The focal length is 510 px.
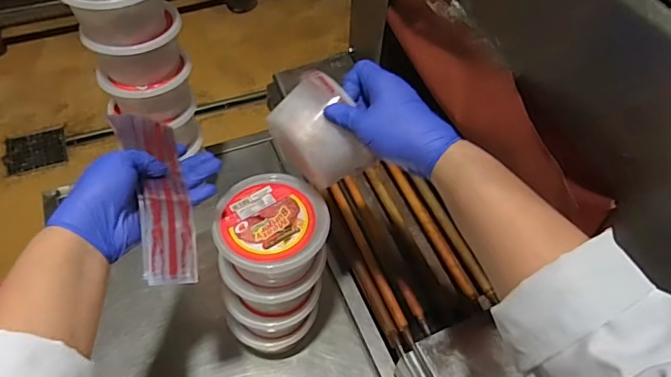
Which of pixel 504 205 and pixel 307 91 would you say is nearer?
pixel 504 205

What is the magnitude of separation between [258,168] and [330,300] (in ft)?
0.904

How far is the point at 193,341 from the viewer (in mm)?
690

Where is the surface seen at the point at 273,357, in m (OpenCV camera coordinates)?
(-0.082, 0.227, 0.689)

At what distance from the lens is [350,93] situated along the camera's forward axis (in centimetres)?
48.1

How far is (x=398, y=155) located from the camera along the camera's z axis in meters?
0.424

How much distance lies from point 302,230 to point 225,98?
5.710 ft

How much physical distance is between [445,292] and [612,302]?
1.120 feet

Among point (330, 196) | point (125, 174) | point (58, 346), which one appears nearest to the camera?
point (58, 346)

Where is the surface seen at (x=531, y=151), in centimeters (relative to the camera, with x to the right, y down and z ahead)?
(18.1, -3.5, 46.7)

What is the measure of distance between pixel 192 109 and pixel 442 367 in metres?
0.470

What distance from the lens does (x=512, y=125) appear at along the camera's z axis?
19.50 inches

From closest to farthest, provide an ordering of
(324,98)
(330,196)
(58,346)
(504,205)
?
(58,346)
(504,205)
(324,98)
(330,196)

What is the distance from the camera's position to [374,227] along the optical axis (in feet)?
2.416

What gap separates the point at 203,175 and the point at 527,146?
12.19 inches

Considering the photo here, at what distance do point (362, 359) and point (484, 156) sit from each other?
397 mm

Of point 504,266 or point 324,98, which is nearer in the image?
point 504,266

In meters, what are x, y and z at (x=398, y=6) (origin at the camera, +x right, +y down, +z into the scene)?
(0.090, -0.260, 0.719)

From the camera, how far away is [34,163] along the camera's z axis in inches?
75.88

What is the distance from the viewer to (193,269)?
0.448 meters

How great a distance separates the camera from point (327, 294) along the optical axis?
2.472 feet

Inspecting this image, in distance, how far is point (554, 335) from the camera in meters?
0.358
